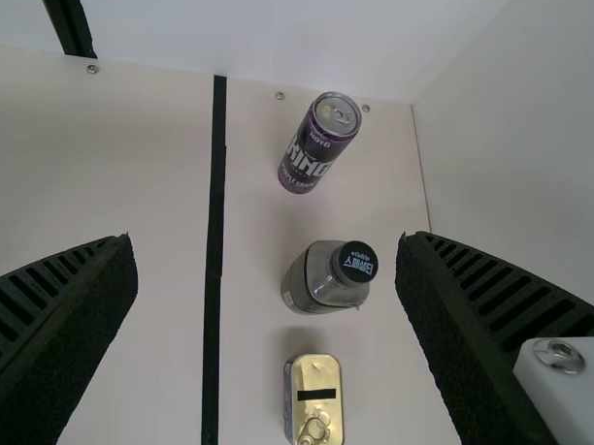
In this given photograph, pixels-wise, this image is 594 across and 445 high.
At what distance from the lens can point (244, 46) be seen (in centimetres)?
50.0

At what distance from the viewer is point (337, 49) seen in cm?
51.6

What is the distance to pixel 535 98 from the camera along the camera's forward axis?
40.9cm

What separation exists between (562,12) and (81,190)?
557 mm

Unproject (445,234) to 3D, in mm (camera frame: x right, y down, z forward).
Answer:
(210, 16, 541)

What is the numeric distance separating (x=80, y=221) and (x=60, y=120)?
13.6 centimetres

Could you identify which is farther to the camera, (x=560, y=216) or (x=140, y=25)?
(x=140, y=25)

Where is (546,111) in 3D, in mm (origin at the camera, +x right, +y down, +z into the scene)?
(261, -117, 396)

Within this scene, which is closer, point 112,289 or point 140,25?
point 112,289

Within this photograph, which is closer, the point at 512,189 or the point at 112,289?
the point at 112,289

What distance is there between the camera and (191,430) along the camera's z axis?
0.399 meters

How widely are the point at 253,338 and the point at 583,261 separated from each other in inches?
13.59

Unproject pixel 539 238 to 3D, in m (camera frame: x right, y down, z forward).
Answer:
(0.254, 0.016, 0.398)

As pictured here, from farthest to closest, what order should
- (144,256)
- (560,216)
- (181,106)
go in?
(181,106), (144,256), (560,216)

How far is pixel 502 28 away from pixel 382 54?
147 mm

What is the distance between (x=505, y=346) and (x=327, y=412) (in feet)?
1.238

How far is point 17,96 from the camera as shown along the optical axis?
46.1cm

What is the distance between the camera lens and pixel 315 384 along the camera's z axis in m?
0.406

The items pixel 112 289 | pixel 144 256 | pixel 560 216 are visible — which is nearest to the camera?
pixel 112 289

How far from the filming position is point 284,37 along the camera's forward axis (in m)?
0.490

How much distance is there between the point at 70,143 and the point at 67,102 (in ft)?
0.193

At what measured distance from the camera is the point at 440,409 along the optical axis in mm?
482

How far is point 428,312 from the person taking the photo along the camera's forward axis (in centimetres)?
8.7
